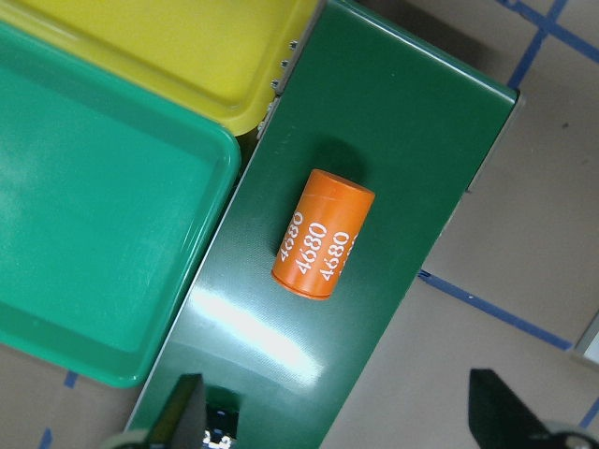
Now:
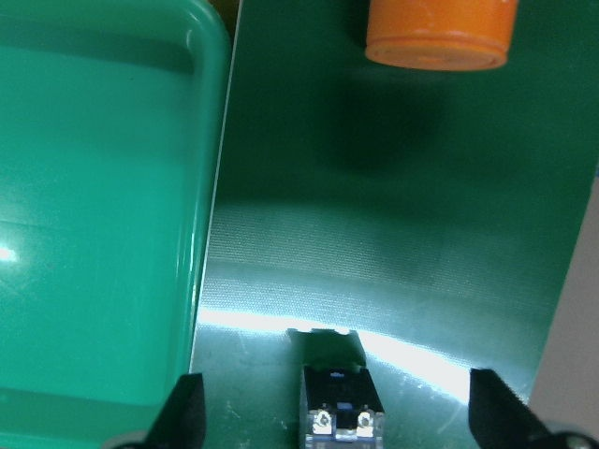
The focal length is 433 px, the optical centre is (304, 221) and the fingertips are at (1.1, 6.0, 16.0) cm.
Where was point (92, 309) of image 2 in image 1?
[110, 282]
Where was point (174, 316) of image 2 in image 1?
[160, 301]
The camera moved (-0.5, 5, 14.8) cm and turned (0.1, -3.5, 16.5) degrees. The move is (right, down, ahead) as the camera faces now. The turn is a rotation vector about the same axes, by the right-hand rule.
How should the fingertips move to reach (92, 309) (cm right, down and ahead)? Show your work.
In image 1: (110, 282)
Lens distortion: small
With the camera's turn undone = (110, 282) rotated by (-0.1, 3.5, -16.5) degrees = (165, 329)
Disparity in x = 165 - 92 = 73 px
Pixels from centre = 165 - 304 = -139 px
Depth = (focal length × move right - pixels from centre × move ahead) / disparity = (433 × (-0.5) - (-139) × 14.8) / 73 = (-216.5 - (-2057.2)) / 73 = 1840.7 / 73 = 25.2 cm
Right of the camera = (x - centre x) × depth / focal length = (92 - 304) × 25.2 / 433 = -12.3 cm
Down from the camera = (y - centre y) × depth / focal length = (309 - 221) × 25.2 / 433 = 5.1 cm
Offset = (right, down, depth) - fingertips = (-12.3, 5.1, 25.2) - (1.1, 6.0, 16.0) = (-13.4, -0.9, 9.2) cm
Would the fingertips close on that exact spot? no
